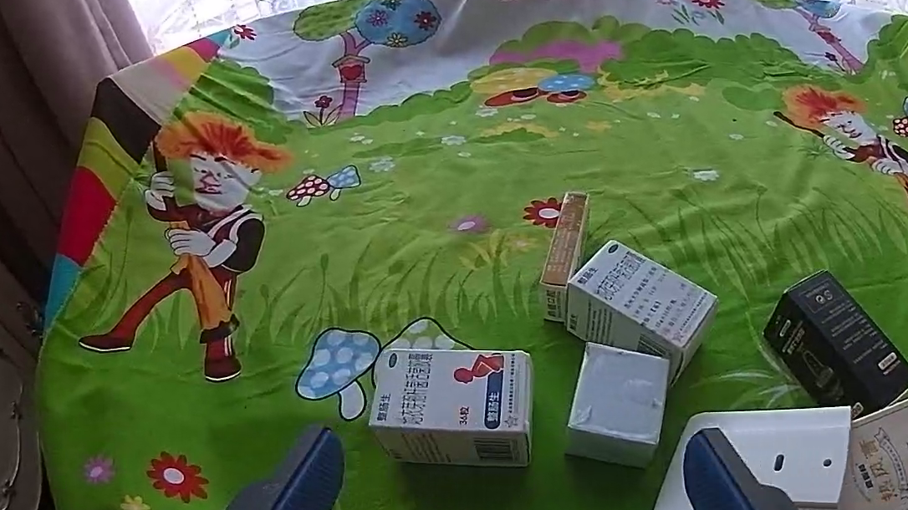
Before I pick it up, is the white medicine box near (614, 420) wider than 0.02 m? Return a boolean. True
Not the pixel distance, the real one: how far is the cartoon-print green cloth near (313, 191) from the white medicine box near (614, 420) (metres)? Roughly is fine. 0.30 m
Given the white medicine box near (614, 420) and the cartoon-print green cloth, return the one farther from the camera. The cartoon-print green cloth
